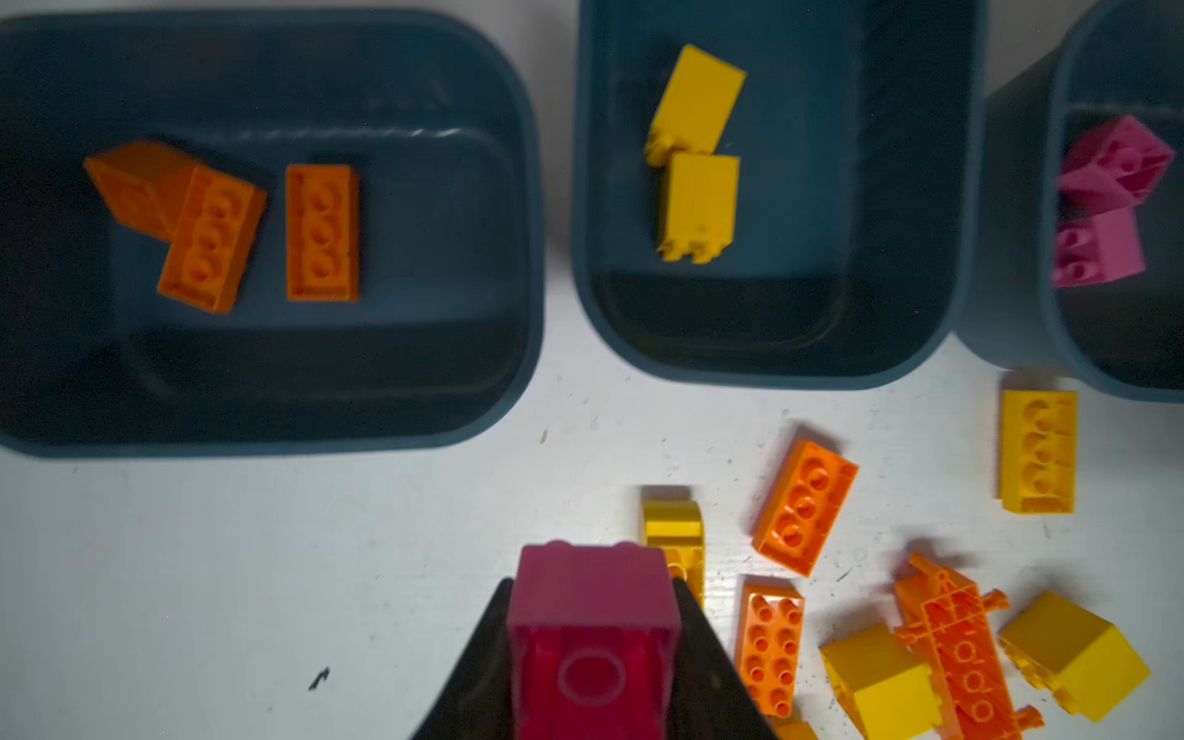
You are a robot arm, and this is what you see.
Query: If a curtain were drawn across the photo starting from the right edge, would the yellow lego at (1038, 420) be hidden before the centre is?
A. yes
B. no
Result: A
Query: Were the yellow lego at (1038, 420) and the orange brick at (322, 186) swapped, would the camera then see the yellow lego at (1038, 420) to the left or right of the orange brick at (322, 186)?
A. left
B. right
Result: A
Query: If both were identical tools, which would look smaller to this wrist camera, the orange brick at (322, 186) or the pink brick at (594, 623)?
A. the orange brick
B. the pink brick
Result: A
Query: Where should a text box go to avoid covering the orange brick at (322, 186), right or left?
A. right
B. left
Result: A
